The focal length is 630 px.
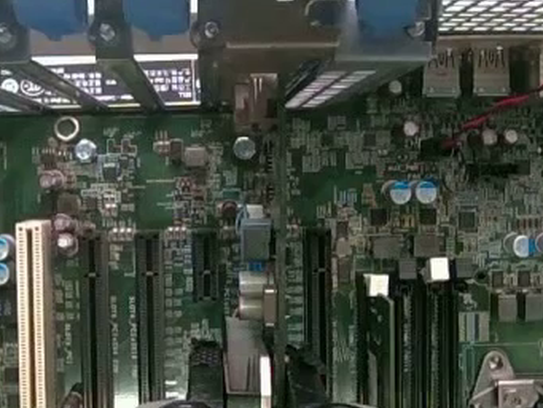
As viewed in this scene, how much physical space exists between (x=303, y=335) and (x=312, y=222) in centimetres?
4.2

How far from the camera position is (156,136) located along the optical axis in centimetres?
22.7

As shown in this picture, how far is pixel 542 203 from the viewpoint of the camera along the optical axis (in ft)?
0.799

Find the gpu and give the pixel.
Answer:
(266,306)

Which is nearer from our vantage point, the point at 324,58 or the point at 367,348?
the point at 324,58

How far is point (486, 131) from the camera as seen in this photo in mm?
225

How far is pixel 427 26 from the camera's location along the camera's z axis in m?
0.128

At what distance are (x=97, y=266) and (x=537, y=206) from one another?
0.541 ft

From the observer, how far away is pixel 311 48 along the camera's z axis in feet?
0.411

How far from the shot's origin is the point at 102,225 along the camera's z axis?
227 millimetres

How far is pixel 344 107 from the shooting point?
23.4 cm

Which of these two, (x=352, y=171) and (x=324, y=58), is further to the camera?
(x=352, y=171)

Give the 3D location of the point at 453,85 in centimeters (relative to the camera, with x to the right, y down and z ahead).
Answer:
(6.3, -4.1, 22.1)

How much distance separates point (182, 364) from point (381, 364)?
7.3 cm

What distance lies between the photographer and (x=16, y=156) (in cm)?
22.2

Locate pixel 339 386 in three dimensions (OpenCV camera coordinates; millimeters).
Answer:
(25, 67, 237)

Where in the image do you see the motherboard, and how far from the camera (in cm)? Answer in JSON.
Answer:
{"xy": [462, 179], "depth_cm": 24.0}

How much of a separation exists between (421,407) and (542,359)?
0.049m
